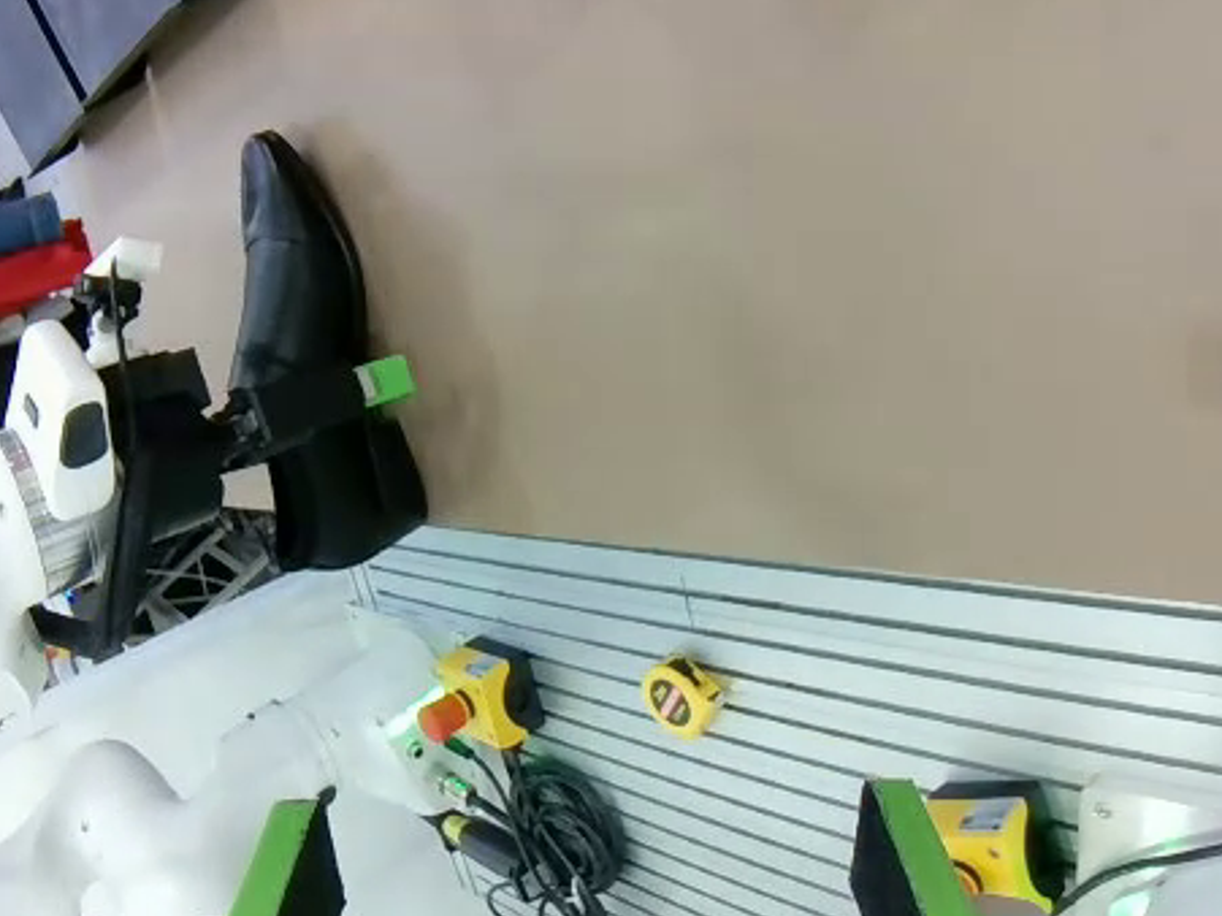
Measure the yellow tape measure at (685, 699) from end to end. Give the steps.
Physical span ≈ 5.7 cm
Edge pixels: (649, 675), (712, 717)
Span in pixels = √((712 - 649)² + (717 - 675)²) = 76 px
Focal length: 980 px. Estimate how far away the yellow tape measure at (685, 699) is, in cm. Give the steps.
Distance from the camera = focal length · physical span / span in pixels = 980 · 5.7 / 76 = 73.5 cm
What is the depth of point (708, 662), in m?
0.71
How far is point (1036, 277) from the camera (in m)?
0.29
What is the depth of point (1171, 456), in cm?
27.9
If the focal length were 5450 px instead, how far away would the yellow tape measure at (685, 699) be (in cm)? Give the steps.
Distance from the camera = focal length · physical span / span in pixels = 5450 · 5.7 / 76 = 408.8 cm
